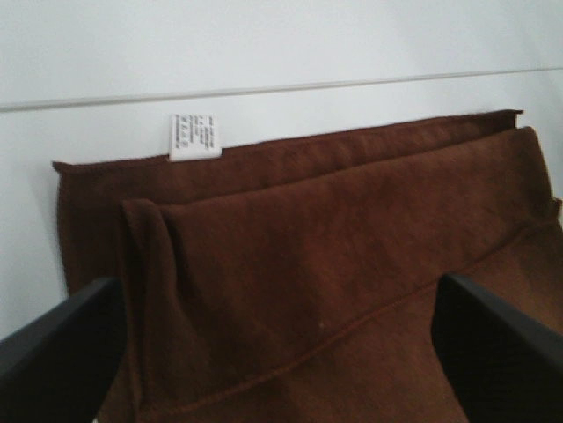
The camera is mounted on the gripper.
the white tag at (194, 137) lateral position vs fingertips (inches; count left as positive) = +2
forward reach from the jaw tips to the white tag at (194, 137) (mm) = 136
